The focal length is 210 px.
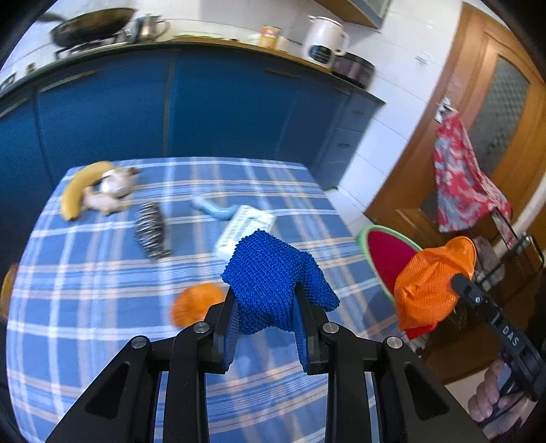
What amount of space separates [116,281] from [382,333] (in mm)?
341

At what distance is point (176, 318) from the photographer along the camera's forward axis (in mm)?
173

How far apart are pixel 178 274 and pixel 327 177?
1.302 m

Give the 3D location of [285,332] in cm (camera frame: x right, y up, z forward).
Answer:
(1.9, -10.9, 21.0)

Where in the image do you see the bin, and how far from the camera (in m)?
(389, 252), 0.476 m

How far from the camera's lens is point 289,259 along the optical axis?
4.71 inches

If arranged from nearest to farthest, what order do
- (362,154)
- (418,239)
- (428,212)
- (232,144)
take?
(232,144) → (428,212) → (418,239) → (362,154)

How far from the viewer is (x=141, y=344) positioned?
0.061 metres

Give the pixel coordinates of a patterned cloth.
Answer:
(461, 184)

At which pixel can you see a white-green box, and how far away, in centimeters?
(244, 227), 27.4 centimeters

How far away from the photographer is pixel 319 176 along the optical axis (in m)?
1.267

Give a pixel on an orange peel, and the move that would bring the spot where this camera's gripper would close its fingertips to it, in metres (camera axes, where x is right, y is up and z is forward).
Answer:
[196,302], offset (-0.068, -0.031, 0.054)

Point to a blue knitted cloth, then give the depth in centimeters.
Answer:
[273, 276], 11.2 centimeters

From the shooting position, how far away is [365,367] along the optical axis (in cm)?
6.2

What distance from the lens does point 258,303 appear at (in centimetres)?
10.5

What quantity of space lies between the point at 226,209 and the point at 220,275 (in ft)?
0.321

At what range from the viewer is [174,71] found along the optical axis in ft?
1.263

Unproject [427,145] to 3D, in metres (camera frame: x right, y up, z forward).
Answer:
(0.939, 0.515, 0.901)

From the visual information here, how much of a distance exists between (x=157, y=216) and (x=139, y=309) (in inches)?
4.32

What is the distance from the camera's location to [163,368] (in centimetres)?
6.2

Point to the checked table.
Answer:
(85, 279)

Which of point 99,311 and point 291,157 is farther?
point 291,157

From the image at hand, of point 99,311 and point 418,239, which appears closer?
point 99,311
